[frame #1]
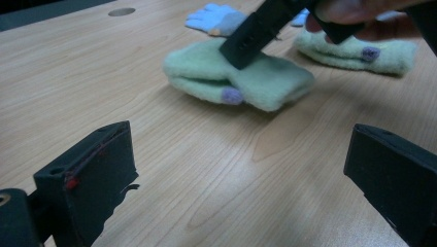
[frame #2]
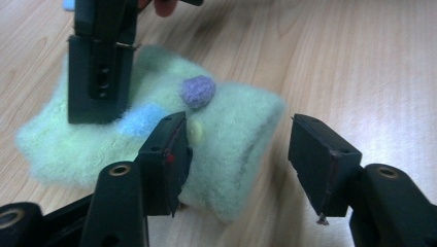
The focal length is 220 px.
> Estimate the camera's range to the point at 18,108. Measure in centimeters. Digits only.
17.6
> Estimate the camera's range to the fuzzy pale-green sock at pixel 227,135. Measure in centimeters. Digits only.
10.1
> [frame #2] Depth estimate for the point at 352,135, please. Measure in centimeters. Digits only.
11.7
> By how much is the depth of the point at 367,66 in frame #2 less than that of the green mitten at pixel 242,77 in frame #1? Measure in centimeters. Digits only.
3.1
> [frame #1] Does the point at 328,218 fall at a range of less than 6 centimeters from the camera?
no
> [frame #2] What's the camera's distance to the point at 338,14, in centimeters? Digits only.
15.9
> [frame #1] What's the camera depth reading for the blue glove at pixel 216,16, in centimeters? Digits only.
33.3
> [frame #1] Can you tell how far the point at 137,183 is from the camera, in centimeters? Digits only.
14.4
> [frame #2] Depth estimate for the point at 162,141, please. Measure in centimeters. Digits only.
7.3
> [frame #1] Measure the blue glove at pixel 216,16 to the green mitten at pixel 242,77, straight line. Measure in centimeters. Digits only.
21.0
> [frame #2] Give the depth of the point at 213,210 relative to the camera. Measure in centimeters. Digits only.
9.9
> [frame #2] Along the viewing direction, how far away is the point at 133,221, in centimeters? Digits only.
4.9
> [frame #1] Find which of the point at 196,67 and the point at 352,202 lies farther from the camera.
point at 196,67
